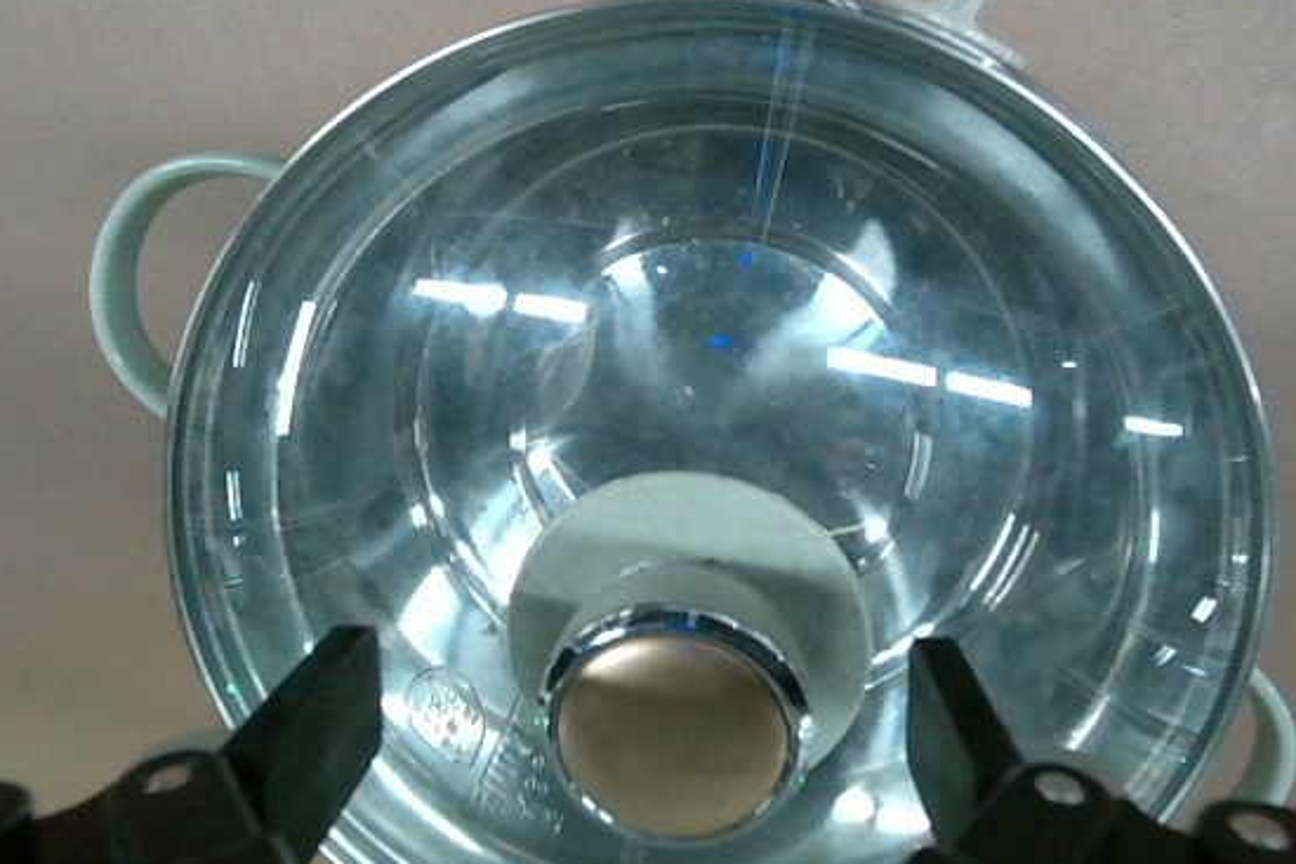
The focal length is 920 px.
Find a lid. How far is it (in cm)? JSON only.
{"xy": [939, 234], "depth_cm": 19.6}
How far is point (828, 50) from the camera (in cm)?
17.3
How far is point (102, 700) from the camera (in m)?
0.383
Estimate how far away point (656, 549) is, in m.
0.158
